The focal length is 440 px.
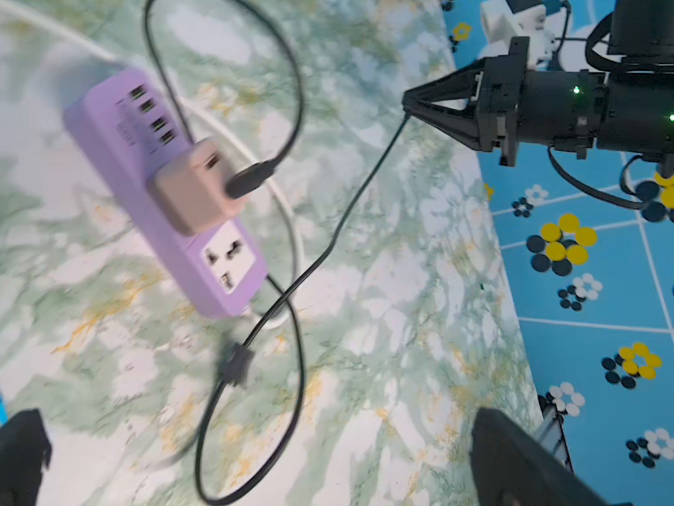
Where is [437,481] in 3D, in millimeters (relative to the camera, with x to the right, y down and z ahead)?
(94, 211, 511)

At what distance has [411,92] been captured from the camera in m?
0.432

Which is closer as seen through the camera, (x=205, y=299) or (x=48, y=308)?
(x=48, y=308)

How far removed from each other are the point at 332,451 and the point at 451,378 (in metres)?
0.232

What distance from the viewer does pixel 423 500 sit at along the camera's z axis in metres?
0.485

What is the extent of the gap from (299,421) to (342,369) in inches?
2.72

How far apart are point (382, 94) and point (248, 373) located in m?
0.393

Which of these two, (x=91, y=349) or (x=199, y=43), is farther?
(x=199, y=43)

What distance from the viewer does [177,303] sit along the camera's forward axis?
288 millimetres

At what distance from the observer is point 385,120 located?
0.573 meters

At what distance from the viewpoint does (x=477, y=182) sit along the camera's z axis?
0.801 m

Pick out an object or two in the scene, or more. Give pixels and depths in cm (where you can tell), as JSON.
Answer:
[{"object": "lilac power strip", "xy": [131, 152], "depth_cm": 24.2}, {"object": "black cable", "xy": [348, 217]}]

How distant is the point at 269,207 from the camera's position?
0.374m

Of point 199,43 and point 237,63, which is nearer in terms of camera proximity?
point 199,43

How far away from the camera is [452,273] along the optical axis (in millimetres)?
639

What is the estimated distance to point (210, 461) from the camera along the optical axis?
293 millimetres

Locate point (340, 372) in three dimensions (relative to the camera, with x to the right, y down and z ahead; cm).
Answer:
(-0.1, 9.6, 41.6)

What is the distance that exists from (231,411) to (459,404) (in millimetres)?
347
